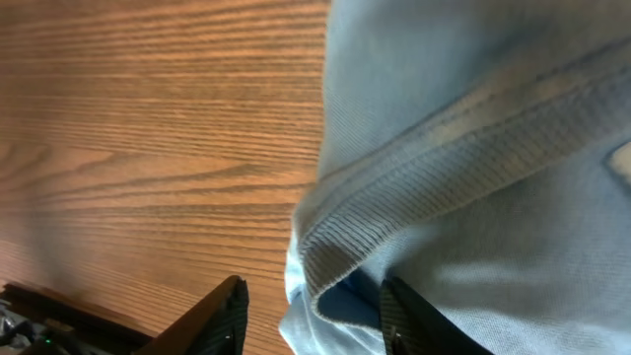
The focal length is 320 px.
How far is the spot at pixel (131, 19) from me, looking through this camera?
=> about 16.0 cm
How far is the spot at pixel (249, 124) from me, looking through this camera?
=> about 16.1 cm
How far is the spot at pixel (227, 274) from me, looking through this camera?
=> about 22.4 cm
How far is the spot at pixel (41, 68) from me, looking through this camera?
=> about 20.3 cm
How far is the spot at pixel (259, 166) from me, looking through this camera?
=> about 17.0 cm
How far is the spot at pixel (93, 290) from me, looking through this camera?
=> about 32.6 cm
